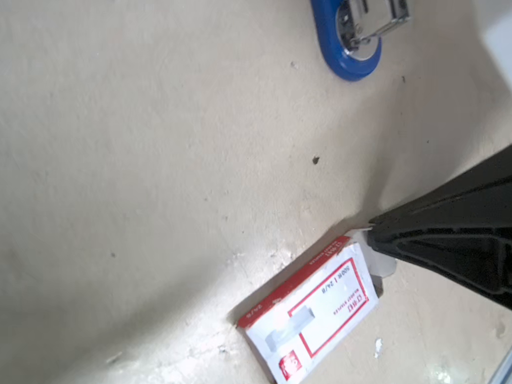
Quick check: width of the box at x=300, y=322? 42 millimetres
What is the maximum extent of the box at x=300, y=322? 68 millimetres
